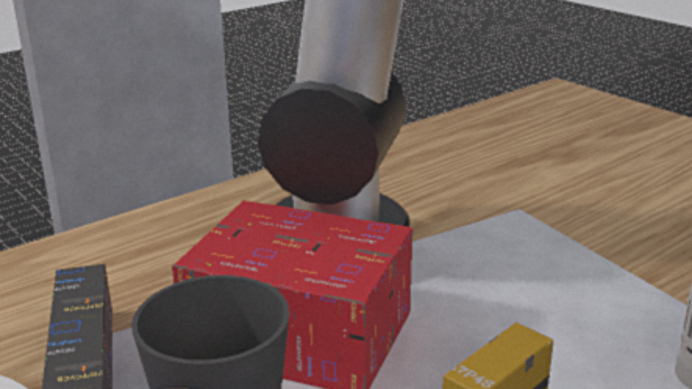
**depth from camera for the surface at (581, 314)
Answer in a sentence.**
The range from the camera to the surface at (581, 314) is 0.660 m.

**distance from the surface at (581, 314) to the cup seen at (216, 333)? Answer in a sentence.**
The direct distance between the surface at (581, 314) and the cup seen at (216, 333) works out to 0.298 m.

**How far is the surface at (617, 380) away from the surface at (335, 324)? Answer in a sentence.**
The Euclidean distance from the surface at (617, 380) to the surface at (335, 324) measures 0.204 m.

**What's the depth to the surface at (211, 196)? Tell me briefly.**
The depth of the surface at (211, 196) is 0.858 m.

**Less than 0.3 m from the camera: is that where the cup seen at (216, 333) is?**
No

